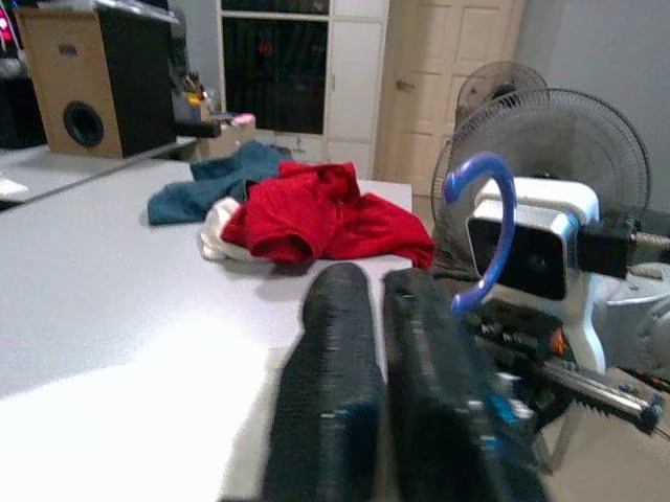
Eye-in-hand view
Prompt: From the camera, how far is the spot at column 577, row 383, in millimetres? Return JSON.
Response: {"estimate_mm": 173}

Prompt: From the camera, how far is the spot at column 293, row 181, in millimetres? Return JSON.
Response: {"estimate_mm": 645}

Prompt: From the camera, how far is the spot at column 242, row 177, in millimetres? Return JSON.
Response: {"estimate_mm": 734}

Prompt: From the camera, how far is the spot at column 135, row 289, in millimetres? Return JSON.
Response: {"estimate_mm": 537}

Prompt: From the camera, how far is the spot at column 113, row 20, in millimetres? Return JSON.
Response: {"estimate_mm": 1014}

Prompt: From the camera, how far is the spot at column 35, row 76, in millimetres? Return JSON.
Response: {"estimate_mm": 1065}

